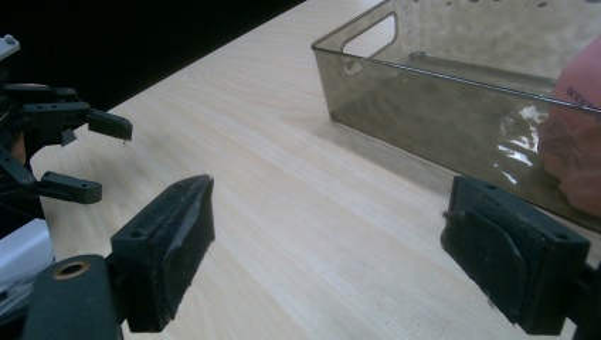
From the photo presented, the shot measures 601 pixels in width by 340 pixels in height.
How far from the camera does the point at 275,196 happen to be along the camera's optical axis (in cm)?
25.4

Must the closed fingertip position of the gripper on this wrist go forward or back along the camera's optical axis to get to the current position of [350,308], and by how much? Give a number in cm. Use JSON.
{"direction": "forward", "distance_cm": 6.4}

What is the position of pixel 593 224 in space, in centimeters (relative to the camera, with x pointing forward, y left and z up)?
(17.0, -16.3, -3.0)

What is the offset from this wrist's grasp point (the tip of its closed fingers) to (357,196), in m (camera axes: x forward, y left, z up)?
(0.121, -0.035, -0.013)

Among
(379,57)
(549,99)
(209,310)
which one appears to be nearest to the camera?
(549,99)

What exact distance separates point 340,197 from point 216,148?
0.156 m

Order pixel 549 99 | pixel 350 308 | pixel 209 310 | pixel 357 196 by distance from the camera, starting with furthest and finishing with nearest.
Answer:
pixel 357 196 > pixel 209 310 > pixel 350 308 > pixel 549 99

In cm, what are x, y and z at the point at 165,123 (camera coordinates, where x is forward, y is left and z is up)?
(39.2, 17.2, 5.9)

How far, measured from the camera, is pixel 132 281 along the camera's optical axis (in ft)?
0.211

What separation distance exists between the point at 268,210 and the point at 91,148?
295 millimetres

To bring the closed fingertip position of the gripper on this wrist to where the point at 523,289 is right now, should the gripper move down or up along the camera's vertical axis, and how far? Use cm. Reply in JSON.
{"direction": "down", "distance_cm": 2.0}

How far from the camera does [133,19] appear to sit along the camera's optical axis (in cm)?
81.2

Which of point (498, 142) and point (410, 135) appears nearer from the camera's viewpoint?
point (498, 142)

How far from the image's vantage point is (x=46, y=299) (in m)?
0.052

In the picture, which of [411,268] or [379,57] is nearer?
[411,268]

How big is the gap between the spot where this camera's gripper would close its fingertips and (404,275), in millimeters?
104

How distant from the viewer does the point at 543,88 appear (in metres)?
0.267

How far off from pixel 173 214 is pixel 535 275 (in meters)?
0.081

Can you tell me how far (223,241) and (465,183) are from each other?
18.8 centimetres

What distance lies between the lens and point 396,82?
0.211 meters

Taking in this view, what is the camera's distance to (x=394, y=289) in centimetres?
17.8

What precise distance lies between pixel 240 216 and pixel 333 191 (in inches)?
3.05

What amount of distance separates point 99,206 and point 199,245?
0.281m

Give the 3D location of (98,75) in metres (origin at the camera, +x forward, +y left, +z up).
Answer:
(0.781, 0.514, 0.240)

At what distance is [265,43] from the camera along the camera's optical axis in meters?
0.506

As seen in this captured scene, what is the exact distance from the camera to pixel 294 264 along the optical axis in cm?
20.6

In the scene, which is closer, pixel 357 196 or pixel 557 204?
pixel 557 204
